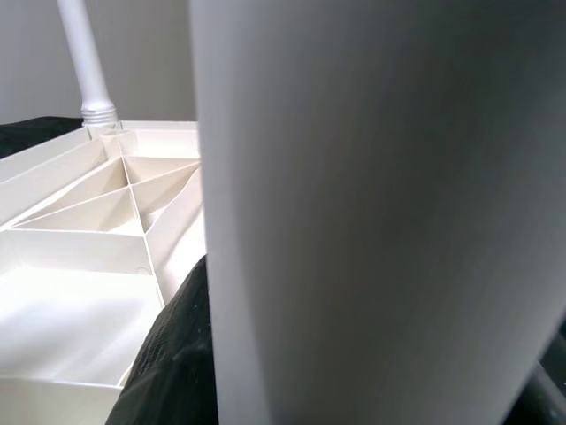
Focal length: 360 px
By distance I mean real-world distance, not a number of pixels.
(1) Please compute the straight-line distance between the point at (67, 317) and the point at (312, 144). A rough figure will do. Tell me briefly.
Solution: Roughly 24 cm in a straight line.
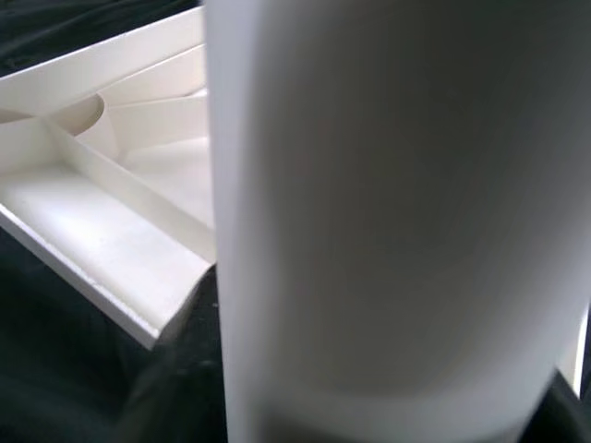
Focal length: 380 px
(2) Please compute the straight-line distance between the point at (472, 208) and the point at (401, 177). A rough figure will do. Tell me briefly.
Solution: Roughly 1 cm in a straight line.
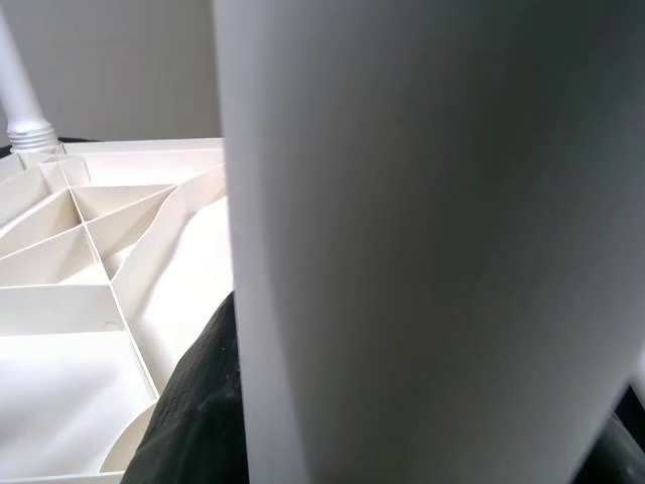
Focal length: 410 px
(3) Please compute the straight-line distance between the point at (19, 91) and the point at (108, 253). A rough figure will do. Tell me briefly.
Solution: Roughly 26 cm in a straight line.
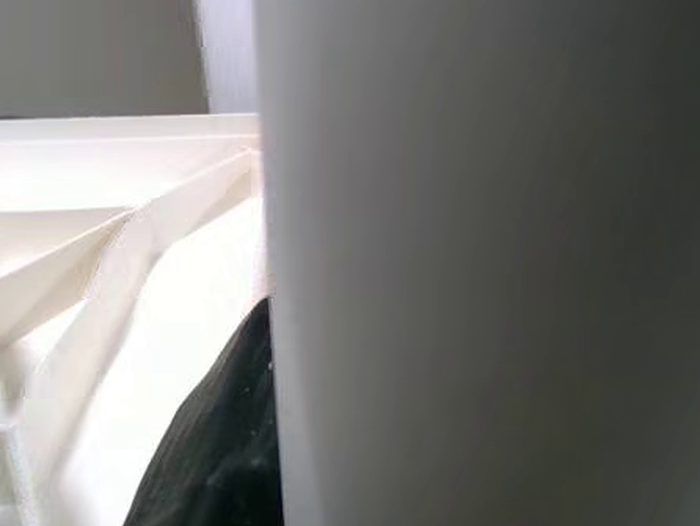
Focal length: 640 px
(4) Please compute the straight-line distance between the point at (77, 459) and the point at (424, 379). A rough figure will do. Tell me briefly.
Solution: Roughly 22 cm in a straight line.
